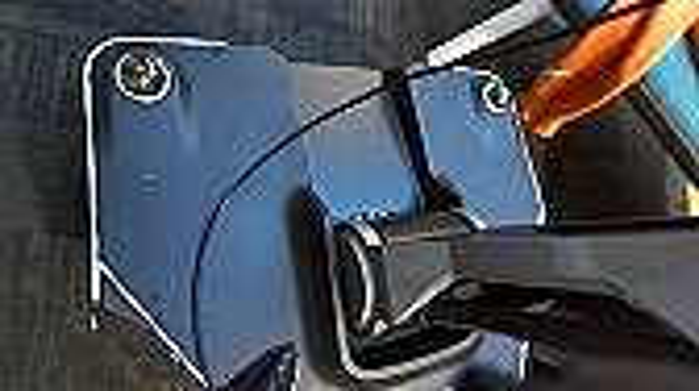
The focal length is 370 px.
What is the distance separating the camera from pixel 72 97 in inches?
25.39

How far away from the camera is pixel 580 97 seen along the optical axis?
0.851 metres

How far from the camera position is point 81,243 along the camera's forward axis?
0.629 m

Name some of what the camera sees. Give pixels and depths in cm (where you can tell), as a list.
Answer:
- garment (592, 68): 82.0 cm
- thin white bar (488, 31)

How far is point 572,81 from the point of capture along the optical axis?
860mm
